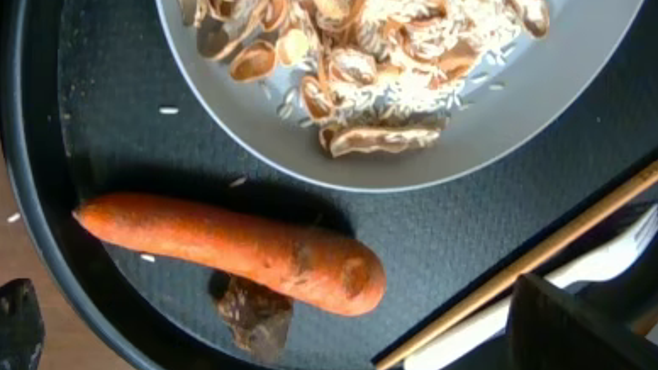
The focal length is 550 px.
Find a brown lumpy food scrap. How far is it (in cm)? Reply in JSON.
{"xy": [253, 308], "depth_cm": 23.3}
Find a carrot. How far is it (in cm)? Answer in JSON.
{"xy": [309, 263], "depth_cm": 21.8}
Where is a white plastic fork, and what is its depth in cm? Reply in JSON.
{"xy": [604, 263], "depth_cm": 29.1}
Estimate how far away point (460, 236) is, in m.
0.269
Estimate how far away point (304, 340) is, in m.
0.275
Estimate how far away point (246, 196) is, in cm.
22.9
